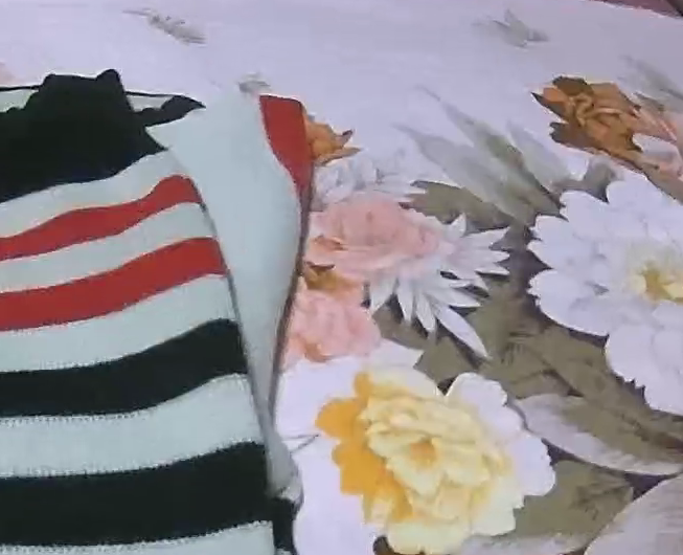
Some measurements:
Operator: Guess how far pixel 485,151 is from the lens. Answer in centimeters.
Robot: 36.5
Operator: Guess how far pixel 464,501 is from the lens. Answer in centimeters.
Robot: 20.0
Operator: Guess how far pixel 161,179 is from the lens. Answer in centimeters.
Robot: 26.4
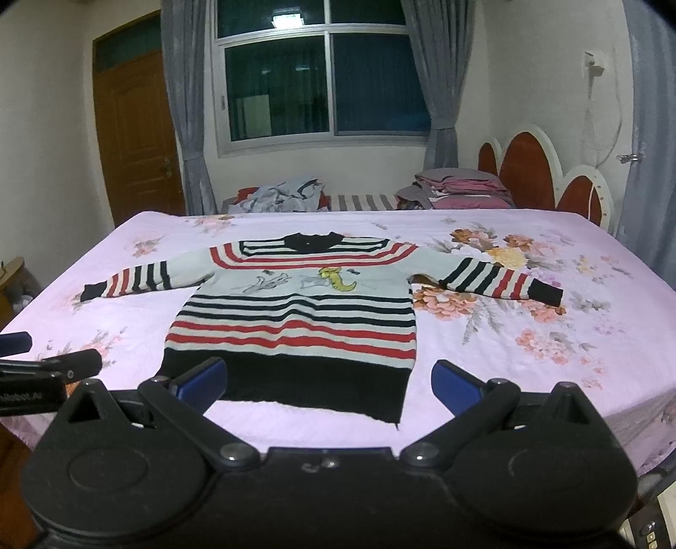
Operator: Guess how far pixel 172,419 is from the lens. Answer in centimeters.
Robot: 6.4
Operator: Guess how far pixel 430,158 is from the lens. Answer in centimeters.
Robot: 217.6
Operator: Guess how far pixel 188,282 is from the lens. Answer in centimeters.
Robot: 66.5
